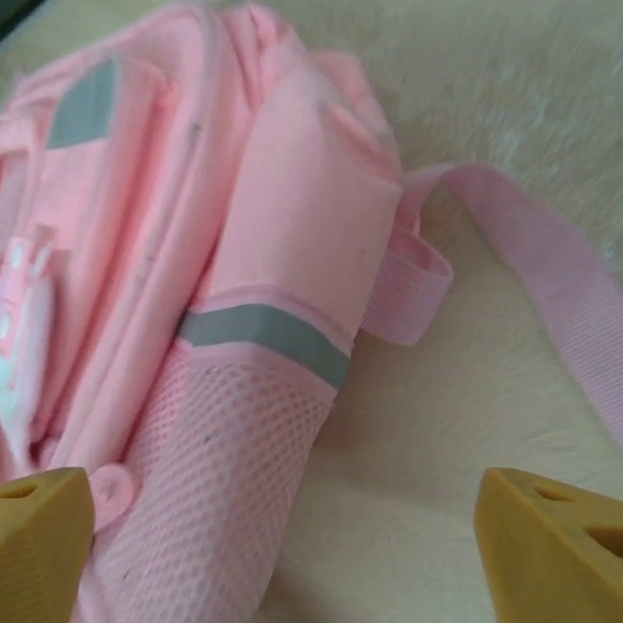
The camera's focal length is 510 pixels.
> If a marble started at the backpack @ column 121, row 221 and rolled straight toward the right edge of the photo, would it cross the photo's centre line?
Yes.
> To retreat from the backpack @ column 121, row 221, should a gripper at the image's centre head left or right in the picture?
Right.
